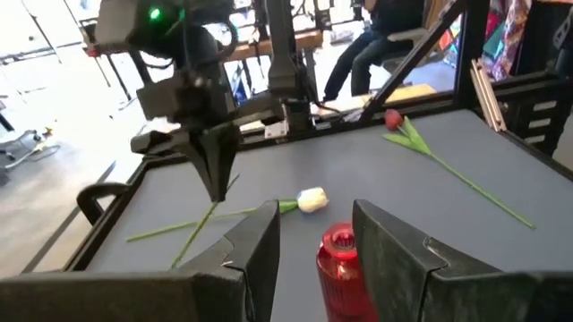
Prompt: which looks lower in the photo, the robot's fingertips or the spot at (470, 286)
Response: the spot at (470, 286)

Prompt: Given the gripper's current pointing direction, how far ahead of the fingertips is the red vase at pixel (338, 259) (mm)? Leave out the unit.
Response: 87

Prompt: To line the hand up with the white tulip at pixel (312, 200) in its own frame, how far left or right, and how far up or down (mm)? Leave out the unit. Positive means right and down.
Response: 23, 146

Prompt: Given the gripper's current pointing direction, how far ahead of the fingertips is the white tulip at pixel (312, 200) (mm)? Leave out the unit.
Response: 295

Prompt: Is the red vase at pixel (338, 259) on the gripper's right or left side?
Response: right

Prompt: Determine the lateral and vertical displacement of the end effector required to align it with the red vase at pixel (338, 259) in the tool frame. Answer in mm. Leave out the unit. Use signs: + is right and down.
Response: 27, 90

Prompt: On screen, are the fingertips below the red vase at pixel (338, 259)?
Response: no

